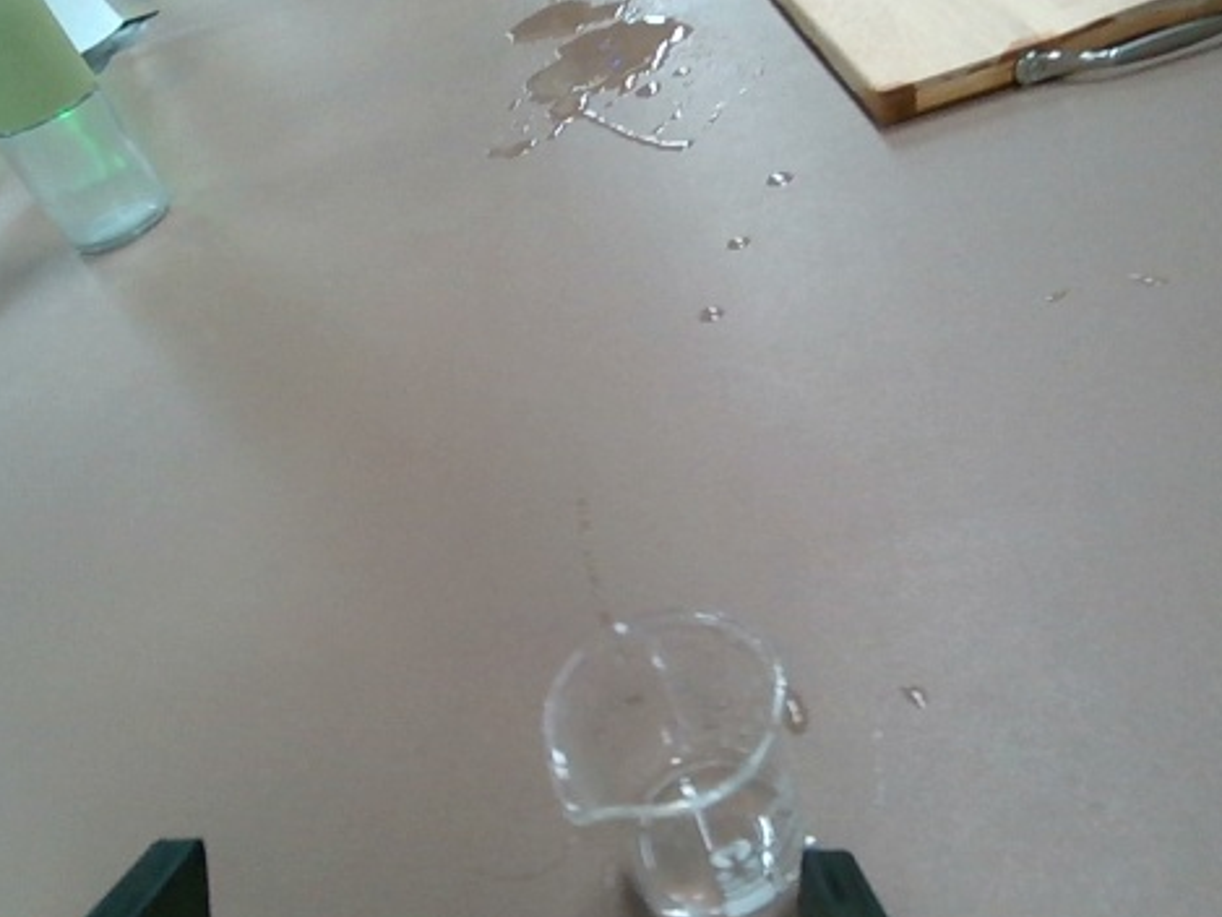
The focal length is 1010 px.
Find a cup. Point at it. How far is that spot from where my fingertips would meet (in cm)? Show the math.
Where the fingertips would meet: pixel (513, 869), depth ≈ 16.4 cm
Cup: pixel (668, 704), depth ≈ 26.7 cm
Ahead = object depth - fingertip depth = 26.7 - 16.4 = 10.3 cm
Right of the fingertips ≈ 3.4 cm
Down from the fingertips ≈ -0.6 cm
Straight-line distance = sqrt(ahead^2 + right^2 + down^2) = sqrt(10.3^2 + 3.4^2 + (-0.6)^2) = 10.9 cm
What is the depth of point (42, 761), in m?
0.323
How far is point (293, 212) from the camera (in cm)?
60.0
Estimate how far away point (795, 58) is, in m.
0.541
